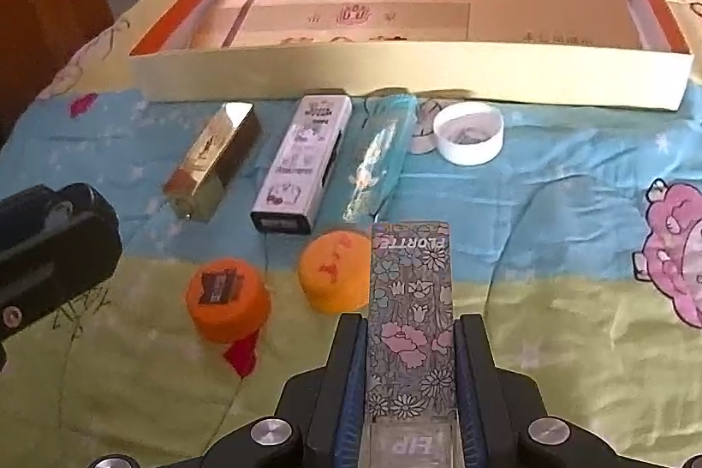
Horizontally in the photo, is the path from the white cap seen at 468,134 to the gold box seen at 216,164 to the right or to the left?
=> left
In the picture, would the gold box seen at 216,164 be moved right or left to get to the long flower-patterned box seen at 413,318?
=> right
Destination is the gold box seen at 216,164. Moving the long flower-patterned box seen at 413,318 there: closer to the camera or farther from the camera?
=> farther
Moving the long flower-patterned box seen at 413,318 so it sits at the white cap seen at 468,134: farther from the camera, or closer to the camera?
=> farther
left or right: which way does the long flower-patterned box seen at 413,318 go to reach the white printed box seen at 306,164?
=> left
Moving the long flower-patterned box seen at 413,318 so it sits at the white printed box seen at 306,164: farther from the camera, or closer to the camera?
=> farther
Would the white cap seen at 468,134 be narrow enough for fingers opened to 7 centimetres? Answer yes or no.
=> yes
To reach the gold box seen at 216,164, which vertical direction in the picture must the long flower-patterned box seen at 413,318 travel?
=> up
